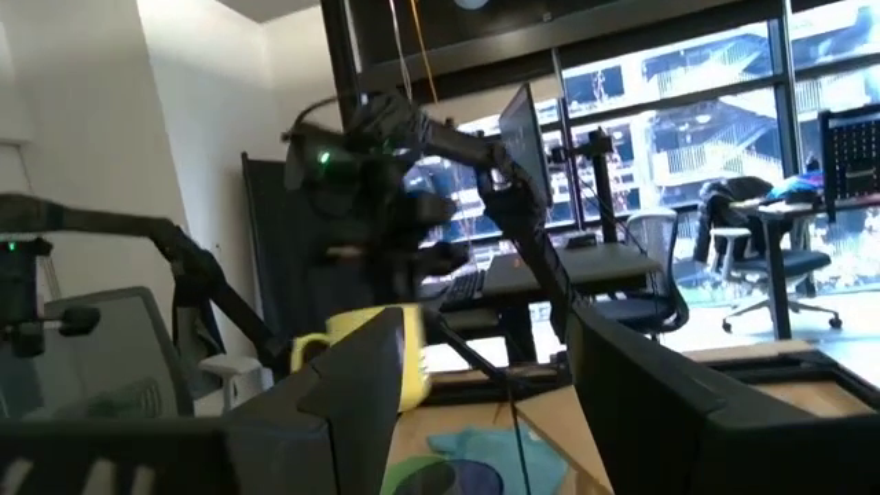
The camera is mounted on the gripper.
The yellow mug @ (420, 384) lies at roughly 14.0 inches from the camera.
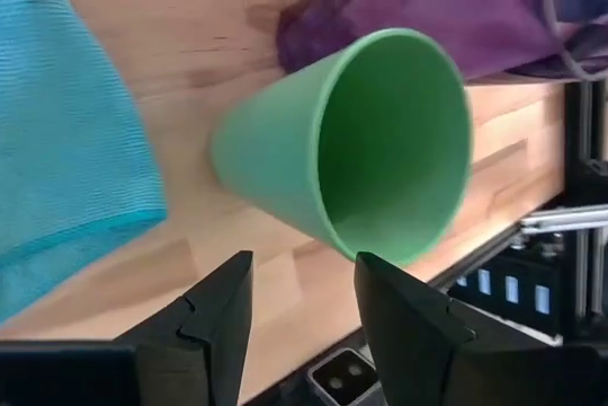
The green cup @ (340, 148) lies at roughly 7.9 inches from the camera.
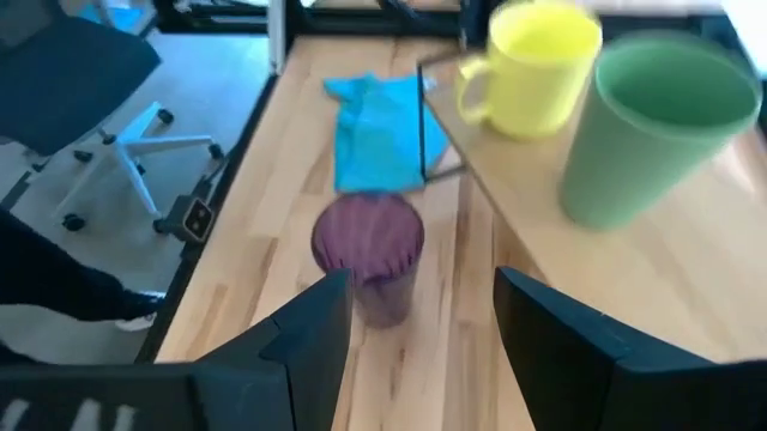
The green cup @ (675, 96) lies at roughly 10.1 inches from the camera.
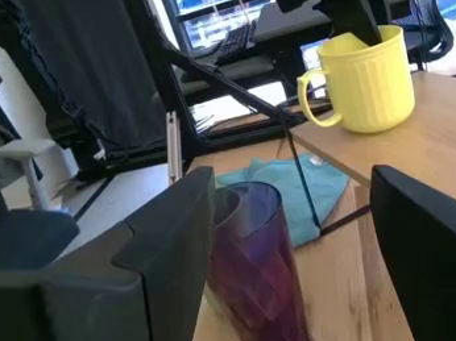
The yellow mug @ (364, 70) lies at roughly 15.9 inches from the camera.
